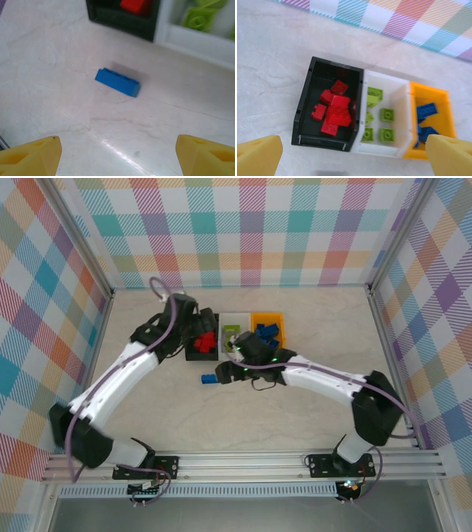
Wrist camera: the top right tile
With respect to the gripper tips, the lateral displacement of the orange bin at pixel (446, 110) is 24.2 centimetres right.
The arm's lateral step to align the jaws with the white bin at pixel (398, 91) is 12.1 centimetres right.
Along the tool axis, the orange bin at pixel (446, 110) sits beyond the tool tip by 23.7 centimetres.
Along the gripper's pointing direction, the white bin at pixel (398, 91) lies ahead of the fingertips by 26.7 centimetres.
